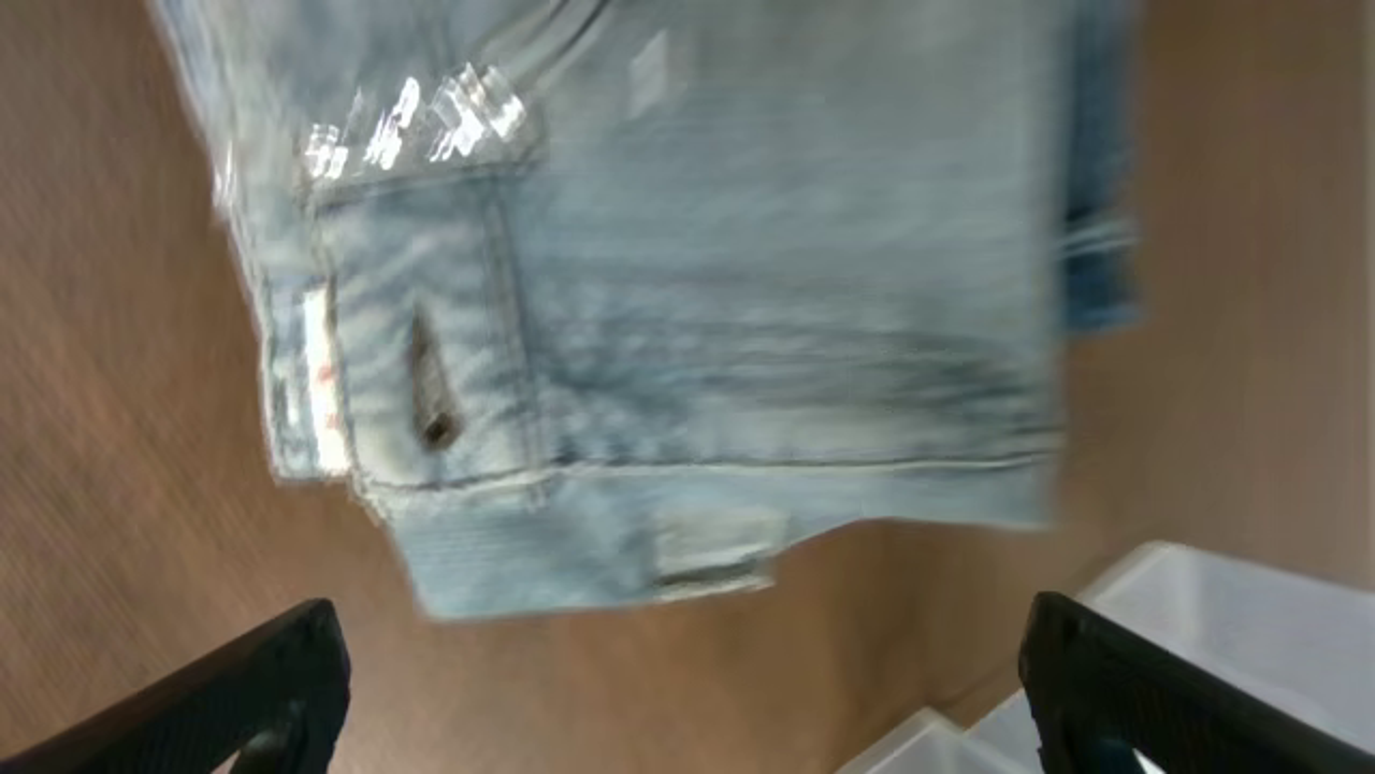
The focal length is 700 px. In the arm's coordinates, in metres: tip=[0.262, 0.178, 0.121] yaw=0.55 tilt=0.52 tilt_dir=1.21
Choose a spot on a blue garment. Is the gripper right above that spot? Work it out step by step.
Blue garment: pixel (710, 308)
Where the gripper would land: (506, 439)
Offset right in the image ≈ 0.035 m
Offset up in the image ≈ 0.042 m
Image right, in the arm's axes = (cos(yaw), sin(yaw)) = (cos(0.55), sin(0.55)) = (0.853, 0.523)
Image up, in the arm's axes = (-sin(yaw), cos(yaw)) = (-0.523, 0.853)
Move = offset right · image right + offset up · image up = 0.035 · (0.853, 0.523) + 0.042 · (-0.523, 0.853) = (0.008, 0.054) m
Goal = tip + move = (0.262, 0.178) + (0.008, 0.054) = (0.270, 0.232) m
Length of the move = √(0.008² + 0.054²) = 0.055 m
Lined up (within 0.02 m)? 0.055 ≥ 0.02, so no
